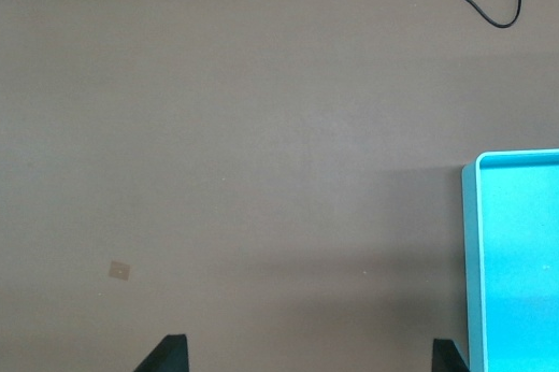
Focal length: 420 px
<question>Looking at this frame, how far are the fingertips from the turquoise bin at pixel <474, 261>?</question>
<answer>about 405 mm</answer>
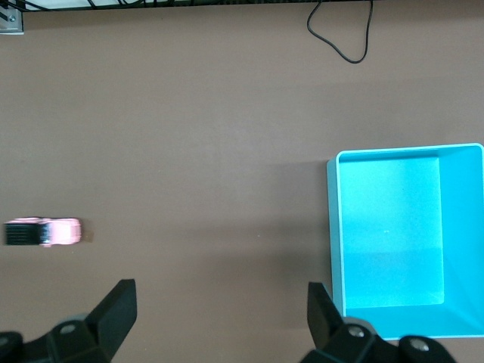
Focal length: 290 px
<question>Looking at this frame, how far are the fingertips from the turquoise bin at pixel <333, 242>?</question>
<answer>about 430 mm</answer>
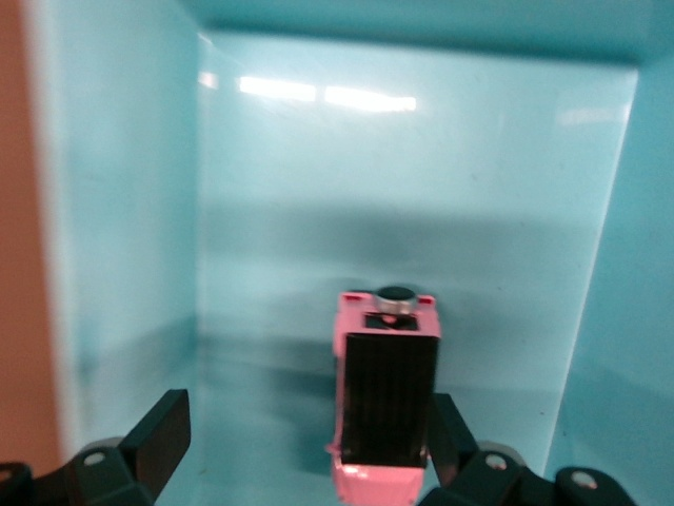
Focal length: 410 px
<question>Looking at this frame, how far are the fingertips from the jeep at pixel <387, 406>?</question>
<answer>about 43 mm</answer>
